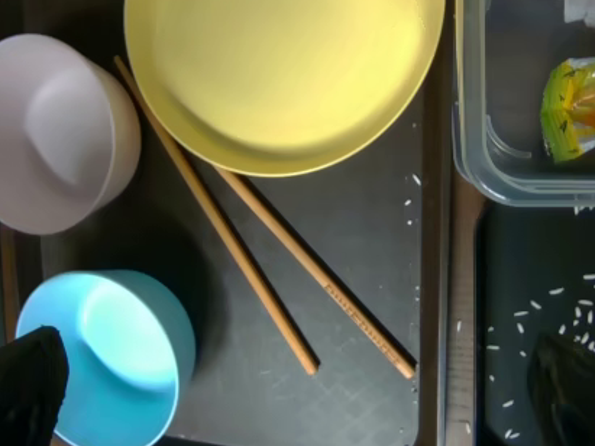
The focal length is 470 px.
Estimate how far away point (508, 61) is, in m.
0.243
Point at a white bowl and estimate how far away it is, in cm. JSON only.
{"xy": [45, 126], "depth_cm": 33.0}
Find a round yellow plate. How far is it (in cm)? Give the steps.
Position in the image: (284, 28)
Endpoints: (131, 58), (432, 58)
Apparent size = 432 - 131 = 301 px
Physical size ≈ 17.8 cm
Depth = focal length · physical size / apparent size = 470 · 17.8 / 301 = 27.8 cm
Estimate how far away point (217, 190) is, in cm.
30.1
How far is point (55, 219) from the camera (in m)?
0.300
